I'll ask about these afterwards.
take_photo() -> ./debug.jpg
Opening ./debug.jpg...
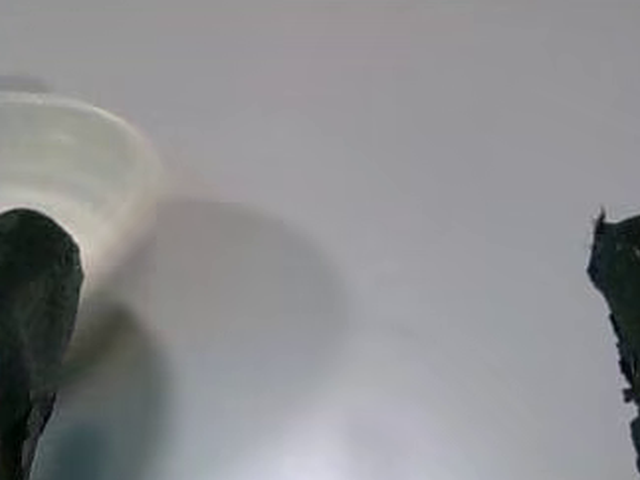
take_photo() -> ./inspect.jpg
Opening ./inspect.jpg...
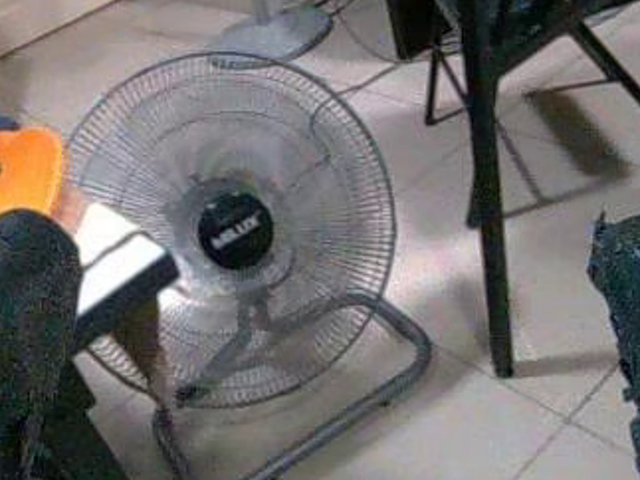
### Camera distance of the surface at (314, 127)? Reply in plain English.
It's 39.4 inches away.

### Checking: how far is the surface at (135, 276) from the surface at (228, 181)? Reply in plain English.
They're about 25.8 inches apart.

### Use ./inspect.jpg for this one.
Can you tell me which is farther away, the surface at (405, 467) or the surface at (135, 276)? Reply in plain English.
That's the surface at (405, 467).

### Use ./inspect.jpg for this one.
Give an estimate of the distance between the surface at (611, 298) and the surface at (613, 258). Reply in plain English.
The distance is about 0.2 inches.

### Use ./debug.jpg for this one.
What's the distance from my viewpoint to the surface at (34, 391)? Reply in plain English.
Depth: 3.4 inches.

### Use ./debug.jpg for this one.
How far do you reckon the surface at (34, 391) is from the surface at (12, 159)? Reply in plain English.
Best guess: 9.3 inches.

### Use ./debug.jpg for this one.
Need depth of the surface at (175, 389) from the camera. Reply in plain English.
Looks like 10.4 inches.

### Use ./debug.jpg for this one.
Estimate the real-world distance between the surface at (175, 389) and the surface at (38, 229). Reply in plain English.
It's about 7.0 inches.

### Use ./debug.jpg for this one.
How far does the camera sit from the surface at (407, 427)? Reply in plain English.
Close to 9.8 inches.

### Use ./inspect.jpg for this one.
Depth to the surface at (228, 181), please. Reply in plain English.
About 39.0 inches.

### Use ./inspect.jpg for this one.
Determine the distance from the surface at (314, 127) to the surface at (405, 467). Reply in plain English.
The distance is about 17.0 inches.

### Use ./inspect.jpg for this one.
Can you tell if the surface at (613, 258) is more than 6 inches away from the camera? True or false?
False

